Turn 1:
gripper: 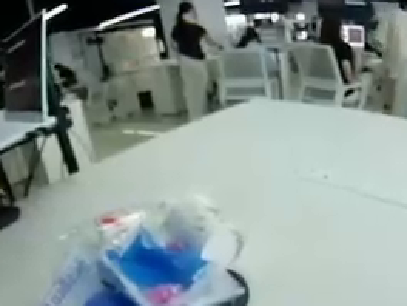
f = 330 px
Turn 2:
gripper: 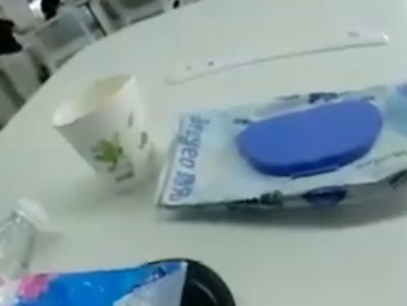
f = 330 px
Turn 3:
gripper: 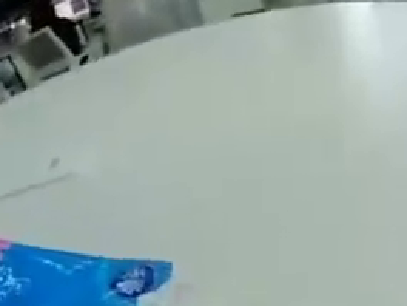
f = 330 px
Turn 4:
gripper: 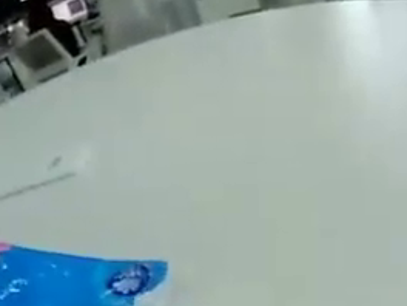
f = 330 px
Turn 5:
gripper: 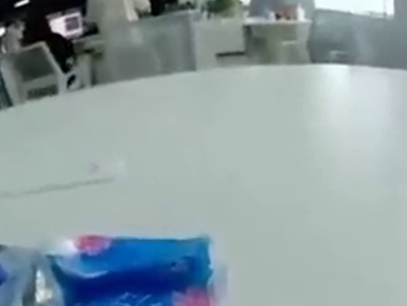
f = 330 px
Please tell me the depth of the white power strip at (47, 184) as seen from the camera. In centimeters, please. 40.5 centimetres.
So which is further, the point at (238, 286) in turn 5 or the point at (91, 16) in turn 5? The point at (91, 16) in turn 5.
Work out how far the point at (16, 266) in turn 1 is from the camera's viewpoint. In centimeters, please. 40.0 centimetres.
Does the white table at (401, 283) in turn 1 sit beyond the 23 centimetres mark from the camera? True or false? True.
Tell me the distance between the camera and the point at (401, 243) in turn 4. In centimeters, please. 14.0 centimetres.
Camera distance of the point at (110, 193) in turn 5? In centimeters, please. 36.5 centimetres.
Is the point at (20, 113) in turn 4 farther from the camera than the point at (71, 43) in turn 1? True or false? False.
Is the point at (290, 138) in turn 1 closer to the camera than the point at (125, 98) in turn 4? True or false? False.
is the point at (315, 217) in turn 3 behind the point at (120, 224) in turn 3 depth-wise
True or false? False.
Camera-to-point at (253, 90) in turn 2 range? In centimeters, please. 33.4 centimetres.
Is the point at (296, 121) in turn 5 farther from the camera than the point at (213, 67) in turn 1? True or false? False.
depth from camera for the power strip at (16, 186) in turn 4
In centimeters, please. 31.0 centimetres.
